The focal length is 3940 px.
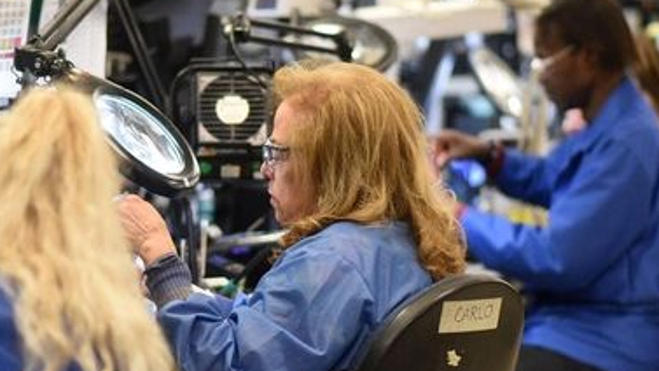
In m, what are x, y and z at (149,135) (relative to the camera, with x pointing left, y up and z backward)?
(0.26, 0.07, -5.69)

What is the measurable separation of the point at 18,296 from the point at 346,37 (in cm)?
368

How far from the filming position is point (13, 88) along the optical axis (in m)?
6.17

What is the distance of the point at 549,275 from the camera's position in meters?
8.11

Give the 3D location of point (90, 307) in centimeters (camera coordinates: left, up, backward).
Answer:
(26, -13, -427)

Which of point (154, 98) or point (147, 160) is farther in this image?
point (154, 98)

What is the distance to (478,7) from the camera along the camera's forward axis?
1016 centimetres

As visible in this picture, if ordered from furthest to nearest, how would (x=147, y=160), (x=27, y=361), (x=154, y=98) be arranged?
(x=154, y=98) > (x=147, y=160) > (x=27, y=361)

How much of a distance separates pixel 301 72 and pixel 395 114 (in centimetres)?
20

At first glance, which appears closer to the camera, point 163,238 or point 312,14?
point 163,238

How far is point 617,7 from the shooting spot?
8.84 m

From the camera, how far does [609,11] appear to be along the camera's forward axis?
8.70 meters

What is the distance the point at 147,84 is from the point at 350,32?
1.24 meters

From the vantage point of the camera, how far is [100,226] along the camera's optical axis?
4383mm

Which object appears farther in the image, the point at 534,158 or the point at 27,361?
the point at 534,158

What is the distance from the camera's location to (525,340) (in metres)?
8.23

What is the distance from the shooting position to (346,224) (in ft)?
18.7

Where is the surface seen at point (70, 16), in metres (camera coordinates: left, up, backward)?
(0.41, 0.27, -6.27)

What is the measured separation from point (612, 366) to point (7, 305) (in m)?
3.92

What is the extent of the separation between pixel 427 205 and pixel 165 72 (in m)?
2.15

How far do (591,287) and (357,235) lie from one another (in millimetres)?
2571

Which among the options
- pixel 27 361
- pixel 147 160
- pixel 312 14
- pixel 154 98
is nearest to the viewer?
pixel 27 361

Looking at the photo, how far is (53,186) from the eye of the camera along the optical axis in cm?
435
